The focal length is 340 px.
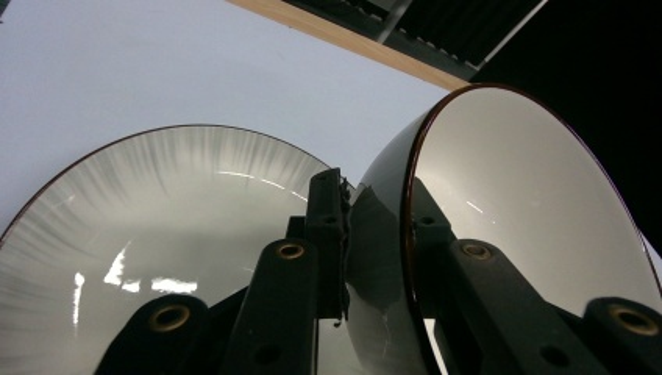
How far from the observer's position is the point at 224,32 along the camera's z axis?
301mm

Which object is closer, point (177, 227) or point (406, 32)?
point (177, 227)

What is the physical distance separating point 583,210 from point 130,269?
219mm

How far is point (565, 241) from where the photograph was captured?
0.170 metres

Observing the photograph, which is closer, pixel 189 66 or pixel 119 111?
pixel 119 111

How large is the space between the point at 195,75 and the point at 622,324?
269 mm

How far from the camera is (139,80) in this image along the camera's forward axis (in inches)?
8.85

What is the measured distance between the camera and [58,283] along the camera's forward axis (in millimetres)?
130

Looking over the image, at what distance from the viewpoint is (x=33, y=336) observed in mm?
116

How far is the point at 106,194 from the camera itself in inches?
6.03

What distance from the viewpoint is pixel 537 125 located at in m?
0.158

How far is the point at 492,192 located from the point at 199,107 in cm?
19.6

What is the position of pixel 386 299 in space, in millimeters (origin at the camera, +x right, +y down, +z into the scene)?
(13, 25, 77)

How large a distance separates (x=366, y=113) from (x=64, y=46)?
0.241m

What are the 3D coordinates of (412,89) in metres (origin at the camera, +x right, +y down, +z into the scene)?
(0.103, -0.124, 0.427)

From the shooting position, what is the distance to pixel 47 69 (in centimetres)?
19.6

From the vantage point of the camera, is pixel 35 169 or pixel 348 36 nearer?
pixel 35 169

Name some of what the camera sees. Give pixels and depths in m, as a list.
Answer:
- round white plate (158,211): 0.171 m
- white ceramic bowl (533,211): 0.176 m
